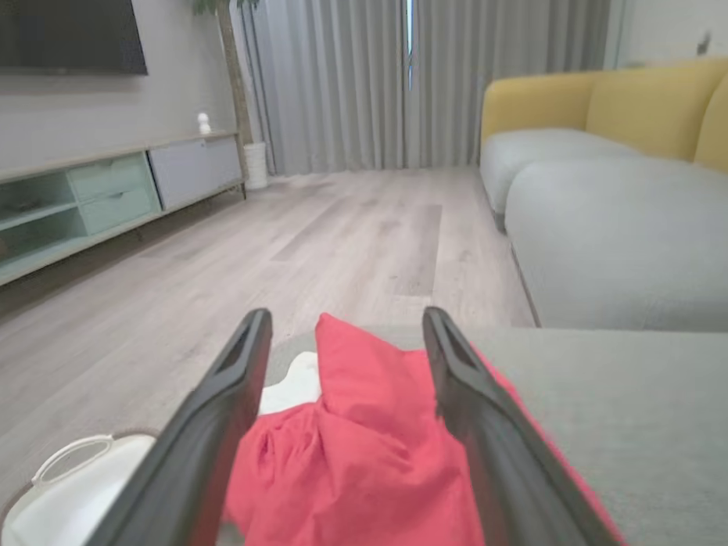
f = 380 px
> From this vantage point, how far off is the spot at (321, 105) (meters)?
3.532 m
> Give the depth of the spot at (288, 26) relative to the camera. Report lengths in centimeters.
331.6 cm
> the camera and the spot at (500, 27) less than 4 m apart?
yep
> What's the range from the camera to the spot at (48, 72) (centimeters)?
166.5 cm
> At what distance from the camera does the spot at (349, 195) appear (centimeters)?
275.6 cm
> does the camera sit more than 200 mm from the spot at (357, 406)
yep
